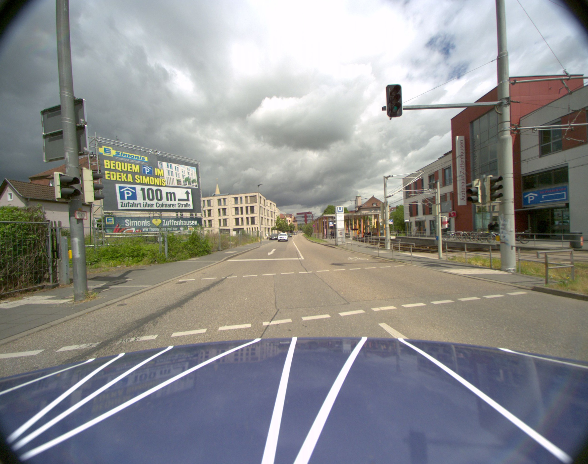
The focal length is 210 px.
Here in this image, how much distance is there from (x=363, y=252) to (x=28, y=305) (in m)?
16.3

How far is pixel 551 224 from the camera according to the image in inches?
774

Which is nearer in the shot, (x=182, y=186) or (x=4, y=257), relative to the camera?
(x=4, y=257)

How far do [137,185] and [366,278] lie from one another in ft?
49.0

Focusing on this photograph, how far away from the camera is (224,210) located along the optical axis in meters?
67.4

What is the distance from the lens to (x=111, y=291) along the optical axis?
6.24m

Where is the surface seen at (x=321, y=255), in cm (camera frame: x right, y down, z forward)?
(188, 148, 1463)

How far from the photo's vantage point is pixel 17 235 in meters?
5.59

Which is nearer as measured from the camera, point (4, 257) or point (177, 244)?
point (4, 257)

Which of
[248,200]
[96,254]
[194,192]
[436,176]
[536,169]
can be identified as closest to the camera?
[96,254]

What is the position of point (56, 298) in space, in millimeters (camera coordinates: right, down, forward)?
(-6518, 1758, 5629)

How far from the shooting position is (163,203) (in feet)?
48.0

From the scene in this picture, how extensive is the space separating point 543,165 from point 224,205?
66.6 meters

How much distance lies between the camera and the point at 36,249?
591 centimetres

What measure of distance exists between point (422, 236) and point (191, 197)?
33145 mm

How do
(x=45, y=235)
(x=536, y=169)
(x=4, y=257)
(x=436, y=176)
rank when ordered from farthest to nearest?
1. (x=436, y=176)
2. (x=536, y=169)
3. (x=45, y=235)
4. (x=4, y=257)

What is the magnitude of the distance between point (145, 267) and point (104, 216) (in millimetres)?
23867

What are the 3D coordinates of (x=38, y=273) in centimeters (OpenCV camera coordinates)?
(-758, 116, 610)

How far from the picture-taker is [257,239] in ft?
116

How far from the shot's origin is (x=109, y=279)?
783 cm

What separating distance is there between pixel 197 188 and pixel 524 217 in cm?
3156

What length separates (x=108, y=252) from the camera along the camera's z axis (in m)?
11.0

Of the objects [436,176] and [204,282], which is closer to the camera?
[204,282]
